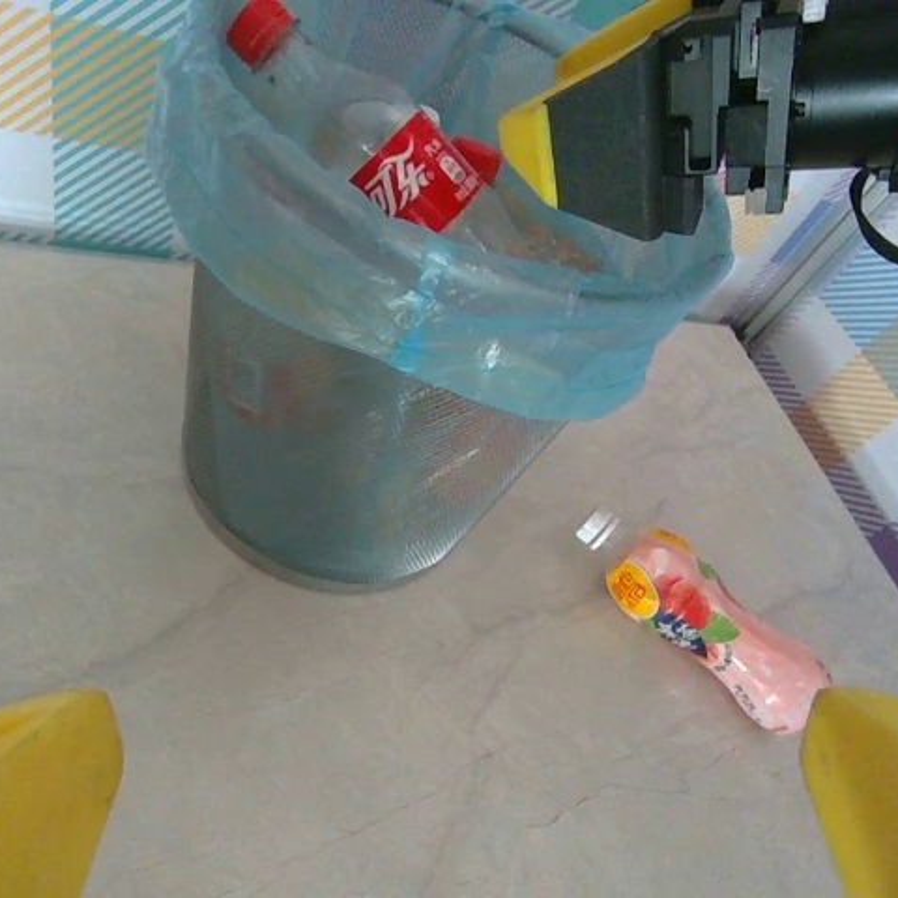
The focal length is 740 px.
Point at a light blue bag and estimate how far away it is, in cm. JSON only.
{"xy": [537, 341], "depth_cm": 27.1}
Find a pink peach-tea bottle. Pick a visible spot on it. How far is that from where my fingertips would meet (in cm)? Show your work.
Where the fingertips would meet: pixel (461, 729), depth: about 9.3 cm
Pink peach-tea bottle: pixel (659, 580), depth: about 51.5 cm
Forward = object depth - fingertip depth = 51.5 - 9.3 = 42.2 cm
Right of the fingertips: about 14.2 cm
Down from the fingertips: about 5.5 cm
Total distance = sqrt(forward^2 + right^2 + down^2) = sqrt(42.2^2 + 14.2^2 + 5.5^2) = 44.9 cm
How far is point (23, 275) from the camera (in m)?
0.535
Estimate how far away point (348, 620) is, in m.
0.467
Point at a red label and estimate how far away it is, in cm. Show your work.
Pixel: (418, 178)
Edges: (384, 144), (455, 216)
Apparent size = sqrt((455 - 384)^2 + (216 - 144)^2) = 101 px
True size: about 4.5 cm
Distance = focal length * true size / apparent size = 740 * 4.5 / 101 = 33.0 cm
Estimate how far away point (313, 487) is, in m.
0.389
